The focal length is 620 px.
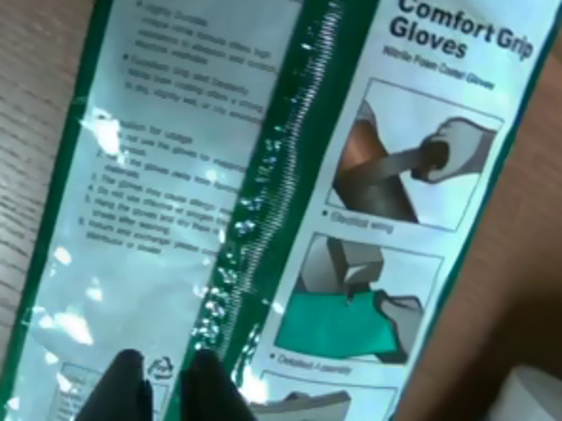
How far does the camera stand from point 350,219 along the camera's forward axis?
192mm

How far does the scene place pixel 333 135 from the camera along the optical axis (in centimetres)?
18.3

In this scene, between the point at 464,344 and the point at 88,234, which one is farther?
the point at 464,344

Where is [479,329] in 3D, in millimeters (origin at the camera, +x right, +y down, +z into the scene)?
(69, 42, 243)

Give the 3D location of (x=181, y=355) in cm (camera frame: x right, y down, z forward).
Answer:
(-3.2, 4.6, 19.5)

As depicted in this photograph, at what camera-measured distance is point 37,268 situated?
18.0 centimetres

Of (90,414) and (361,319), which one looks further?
(361,319)

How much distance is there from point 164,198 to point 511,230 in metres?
0.12

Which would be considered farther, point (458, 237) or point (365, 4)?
point (458, 237)

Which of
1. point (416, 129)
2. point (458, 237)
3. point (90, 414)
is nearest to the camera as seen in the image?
point (90, 414)

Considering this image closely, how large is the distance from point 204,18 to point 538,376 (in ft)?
0.59

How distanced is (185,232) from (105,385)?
109 millimetres

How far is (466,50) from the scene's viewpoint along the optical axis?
189 millimetres

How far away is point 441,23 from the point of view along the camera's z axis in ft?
0.60

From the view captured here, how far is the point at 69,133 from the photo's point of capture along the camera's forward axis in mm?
171

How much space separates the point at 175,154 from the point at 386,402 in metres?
0.11

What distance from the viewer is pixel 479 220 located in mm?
217

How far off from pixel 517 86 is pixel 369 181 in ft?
0.18

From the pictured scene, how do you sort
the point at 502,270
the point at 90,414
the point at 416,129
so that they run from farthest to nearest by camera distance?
1. the point at 502,270
2. the point at 416,129
3. the point at 90,414

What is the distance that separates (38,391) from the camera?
0.619 feet

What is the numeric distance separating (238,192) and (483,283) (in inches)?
4.04

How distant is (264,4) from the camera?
16.9cm

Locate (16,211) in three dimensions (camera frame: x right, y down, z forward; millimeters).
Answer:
(-82, 1, 181)
